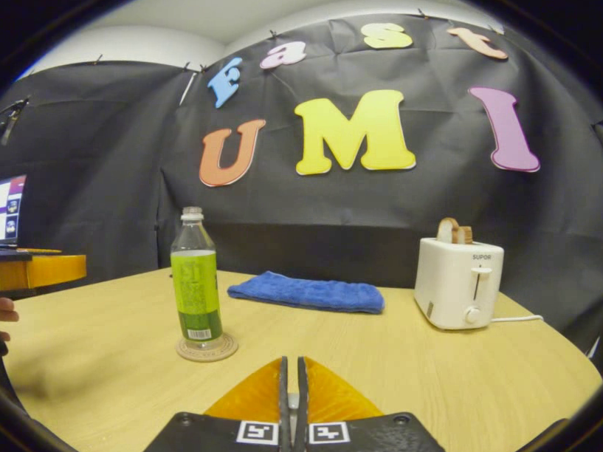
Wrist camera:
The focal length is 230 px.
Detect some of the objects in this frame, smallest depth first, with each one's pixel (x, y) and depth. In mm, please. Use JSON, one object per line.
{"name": "green labeled bottle", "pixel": [193, 255], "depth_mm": 255}
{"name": "round wooden coaster", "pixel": [229, 346], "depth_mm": 296}
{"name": "white toaster", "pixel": [457, 285], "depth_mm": 307}
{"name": "yellow letter", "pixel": [375, 119], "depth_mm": 525}
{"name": "blue towel", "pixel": [269, 286], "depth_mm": 547}
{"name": "orange letter", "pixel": [211, 173], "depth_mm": 813}

